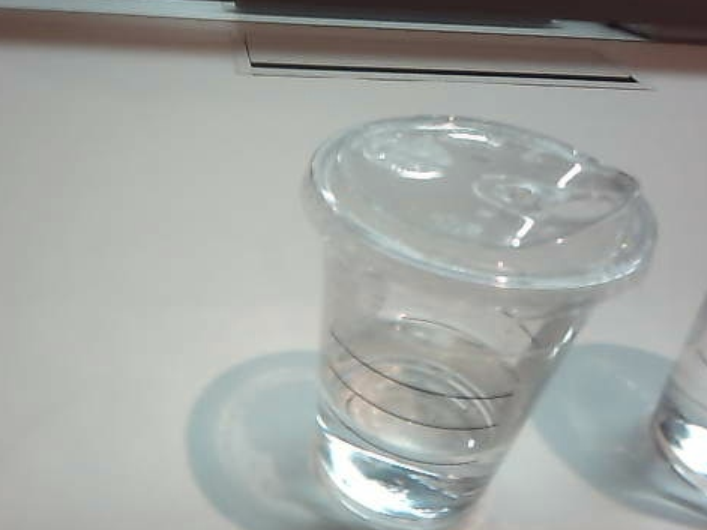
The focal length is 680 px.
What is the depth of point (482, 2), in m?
0.734
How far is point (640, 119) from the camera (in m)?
0.588
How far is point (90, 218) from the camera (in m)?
0.398
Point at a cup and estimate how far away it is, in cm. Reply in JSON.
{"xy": [476, 237], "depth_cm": 17.6}
